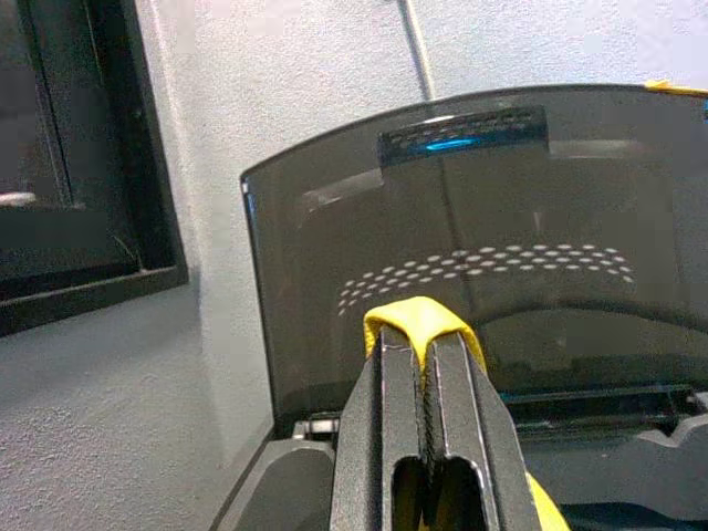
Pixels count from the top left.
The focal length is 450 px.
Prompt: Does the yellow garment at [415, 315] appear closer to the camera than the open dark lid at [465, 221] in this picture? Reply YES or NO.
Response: YES

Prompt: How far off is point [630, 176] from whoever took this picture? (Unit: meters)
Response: 0.396

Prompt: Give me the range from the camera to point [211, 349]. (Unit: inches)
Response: 26.2

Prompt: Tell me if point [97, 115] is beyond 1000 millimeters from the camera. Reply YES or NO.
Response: NO

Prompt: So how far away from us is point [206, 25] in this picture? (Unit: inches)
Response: 25.7

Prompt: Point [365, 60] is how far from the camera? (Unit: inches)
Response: 23.9

